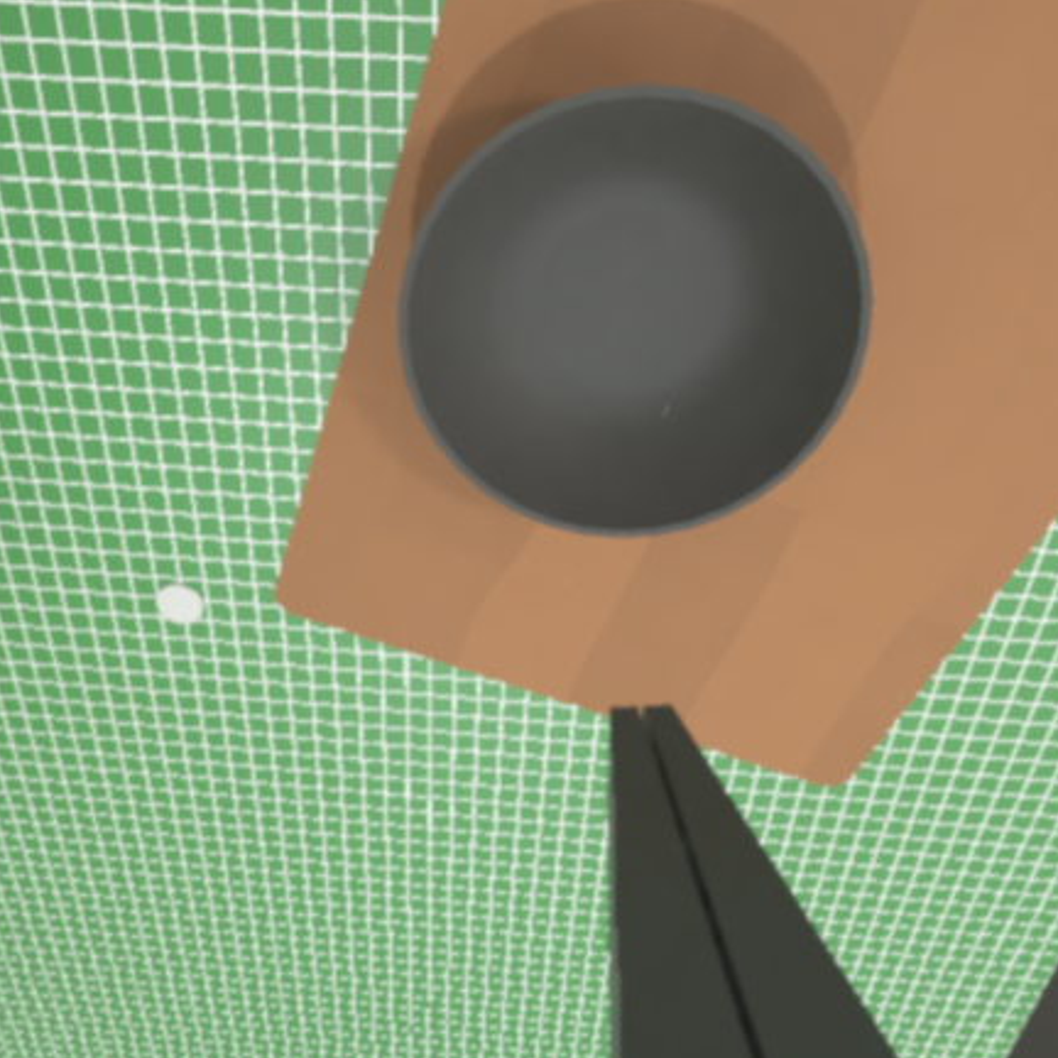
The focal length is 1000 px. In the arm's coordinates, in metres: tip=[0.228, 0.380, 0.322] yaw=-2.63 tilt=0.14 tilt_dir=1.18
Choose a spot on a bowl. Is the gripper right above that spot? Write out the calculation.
Bowl: pixel (635, 312)
Going straight down, the gripper lands at: (602, 266)
Offset right in the image ≈ 0.012 m
Offset up in the image ≈ -0.016 m
Image right, in the arm's axes = (cos(yaw), sin(yaw)) = (cos(-2.63), sin(-2.63)) = (-0.872, -0.490)
Image up, in the arm's axes = (-sin(yaw), cos(yaw)) = (0.490, -0.872)
Move = offset right × image right + offset up × image up = 0.012 × (-0.872, -0.490) + (-0.016) × (0.490, -0.872) = (-0.018, 0.008) m
Target = tip + move = (0.228, 0.380) + (-0.018, 0.008) = (0.210, 0.388) m
Length of the move = √((-0.018)² + 0.008²) = 0.01970 m
Lined up (within 0.02 m)? 0.01970 < 0.02, so yes
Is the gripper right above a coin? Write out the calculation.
Coin: pixel (180, 603)
Going straight down, the gripper lands at: (602, 266)
Offset right in the image ≈ -0.173 m
Offset up in the image ≈ -0.143 m
Image right, in the arm's axes = (cos(yaw), sin(yaw)) = (cos(-2.63), sin(-2.63)) = (-0.872, -0.490)
Image up, in the arm's axes = (-sin(yaw), cos(yaw)) = (0.490, -0.872)
Move = offset right × image right + offset up × image up = -0.173 × (-0.872, -0.490) + (-0.143) × (0.490, -0.872) = (0.081, 0.209) m
Target = tip + move = (0.228, 0.380) + (0.081, 0.209) = (0.309, 0.589) m
Length of the move = √(0.081² + 0.209²) = 0.224 m
Lined up (within 0.02 m)? 0.224 ≥ 0.02, so no
